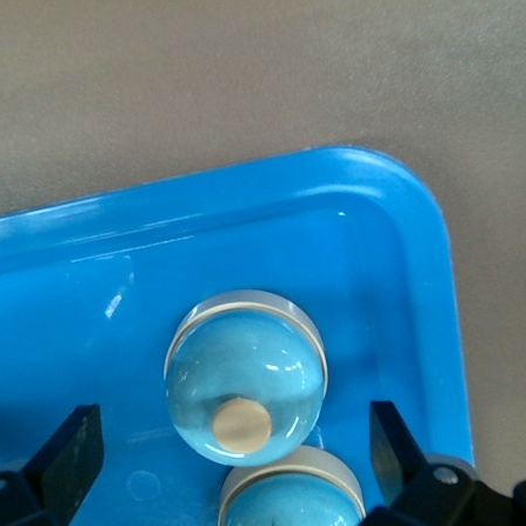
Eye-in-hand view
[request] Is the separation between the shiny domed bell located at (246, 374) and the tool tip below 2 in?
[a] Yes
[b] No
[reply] [a]
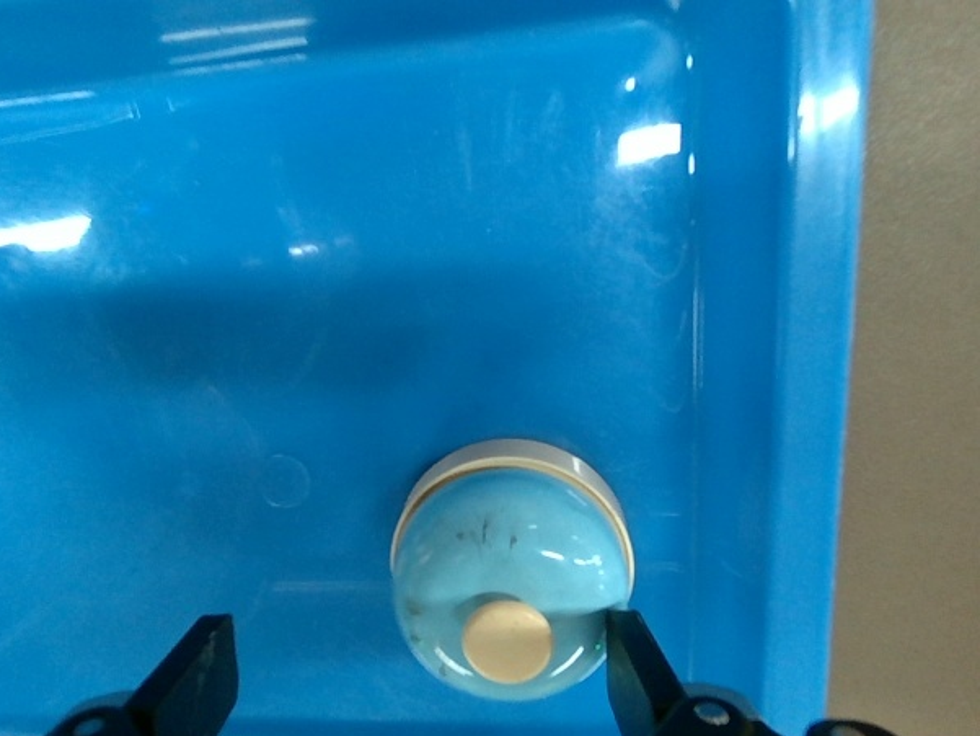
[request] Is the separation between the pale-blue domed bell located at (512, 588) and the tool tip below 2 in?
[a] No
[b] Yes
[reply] [b]
